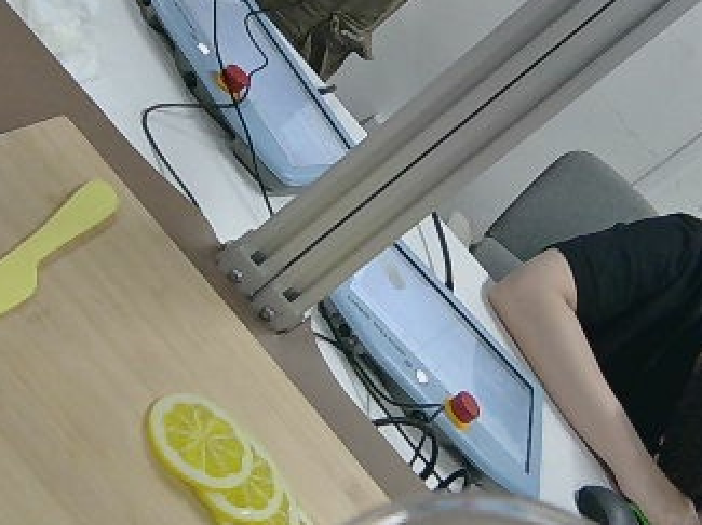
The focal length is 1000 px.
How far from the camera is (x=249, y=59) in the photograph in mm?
1108

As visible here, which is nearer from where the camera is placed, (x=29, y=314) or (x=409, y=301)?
(x=29, y=314)

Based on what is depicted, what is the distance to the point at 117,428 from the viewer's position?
19.02 inches

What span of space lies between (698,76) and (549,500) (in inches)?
62.77

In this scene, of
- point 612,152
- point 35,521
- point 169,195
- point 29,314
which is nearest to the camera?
point 35,521

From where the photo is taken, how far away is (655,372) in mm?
1338

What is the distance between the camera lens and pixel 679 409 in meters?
1.269

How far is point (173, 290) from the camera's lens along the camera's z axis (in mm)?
581

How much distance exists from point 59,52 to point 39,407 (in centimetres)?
47.9

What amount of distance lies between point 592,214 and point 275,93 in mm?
852

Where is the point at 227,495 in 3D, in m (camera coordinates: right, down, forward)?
(-0.060, 0.113, 0.502)

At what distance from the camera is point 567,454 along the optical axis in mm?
1199

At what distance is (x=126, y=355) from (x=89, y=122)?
7.75 inches

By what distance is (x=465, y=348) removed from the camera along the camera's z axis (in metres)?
1.087

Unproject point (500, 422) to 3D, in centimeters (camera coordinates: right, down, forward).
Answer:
(15.3, 16.2, 104.1)

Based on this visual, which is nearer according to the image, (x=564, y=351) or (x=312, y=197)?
(x=312, y=197)

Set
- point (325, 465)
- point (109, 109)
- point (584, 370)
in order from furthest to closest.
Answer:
point (584, 370), point (109, 109), point (325, 465)

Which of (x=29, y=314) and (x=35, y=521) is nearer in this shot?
(x=35, y=521)

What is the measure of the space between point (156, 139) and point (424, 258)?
0.431 meters

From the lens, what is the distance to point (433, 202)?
60.6 cm

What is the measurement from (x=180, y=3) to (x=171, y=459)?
69.0cm

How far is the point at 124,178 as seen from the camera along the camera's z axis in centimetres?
63.0

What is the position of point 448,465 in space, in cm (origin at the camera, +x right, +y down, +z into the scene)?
(9.1, 18.9, 95.9)
